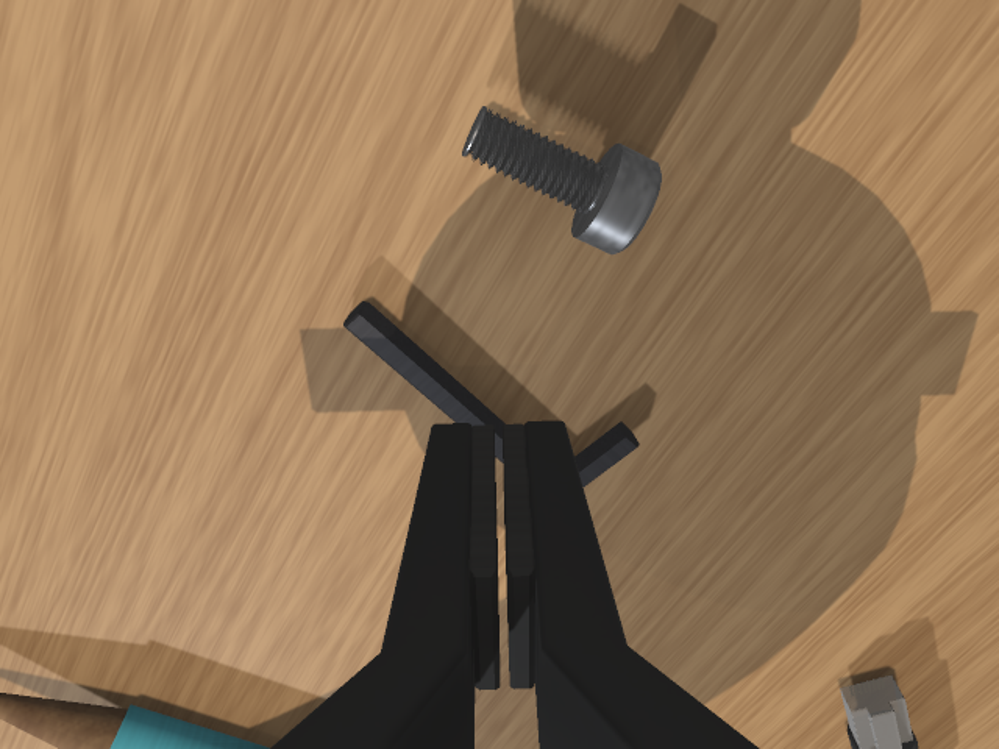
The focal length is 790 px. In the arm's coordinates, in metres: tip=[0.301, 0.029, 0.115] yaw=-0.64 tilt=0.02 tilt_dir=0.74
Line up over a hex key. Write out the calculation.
Hex key: pixel (459, 397)
Going straight down, the gripper lands at: (493, 285)
Gap right in the image ~ -0.007 m
Gap up in the image ~ -0.019 m
Image right, in the arm's axes = (cos(yaw), sin(yaw)) = (cos(-0.64), sin(-0.64)) = (0.802, -0.597)
Image up, in the arm's axes = (-sin(yaw), cos(yaw)) = (0.597, 0.802)
Move = gap right * image right + gap up * image up = -0.007 * (0.802, -0.597) + (-0.019) * (0.597, 0.802) = (-0.017, -0.011) m
Goal = tip + move = (0.301, 0.029) + (-0.017, -0.011) = (0.284, 0.018) m
Distance to move = sqrt((-0.017)**2 + (-0.011)**2) = 0.02025 m
Lined up to begin with (within 0.02 m)? 0.02025 >= 0.02, so no
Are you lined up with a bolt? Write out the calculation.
Bolt: pixel (568, 177)
Going straight down, the gripper lands at: (493, 285)
Gap right in the image ~ 0.011 m
Gap up in the image ~ 0.021 m
Image right, in the arm's axes = (cos(yaw), sin(yaw)) = (cos(-0.64), sin(-0.64)) = (0.802, -0.597)
Image up, in the arm's axes = (-sin(yaw), cos(yaw)) = (0.597, 0.802)
Move = gap right * image right + gap up * image up = 0.011 * (0.802, -0.597) + 0.021 * (0.597, 0.802) = (0.021, 0.010) m
Goal = tip + move = (0.301, 0.029) + (0.021, 0.010) = (0.322, 0.039) m
Distance to move = sqrt(0.021**2 + 0.010**2) = 0.023 m
Lined up (within 0.02 m)? 0.023 >= 0.02, so no
